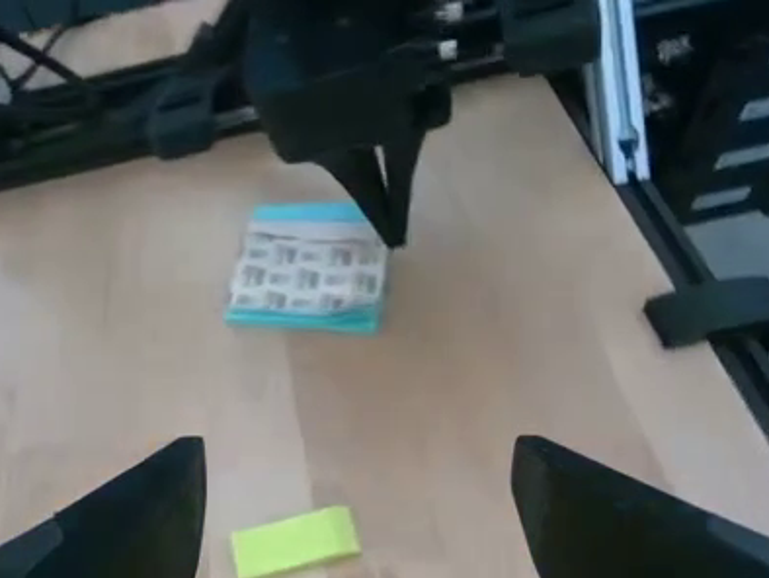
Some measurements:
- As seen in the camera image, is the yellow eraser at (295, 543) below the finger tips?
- yes
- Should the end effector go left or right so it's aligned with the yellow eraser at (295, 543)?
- left
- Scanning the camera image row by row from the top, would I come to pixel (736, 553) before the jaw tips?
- no
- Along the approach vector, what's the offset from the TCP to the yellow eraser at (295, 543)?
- about 4.6 inches
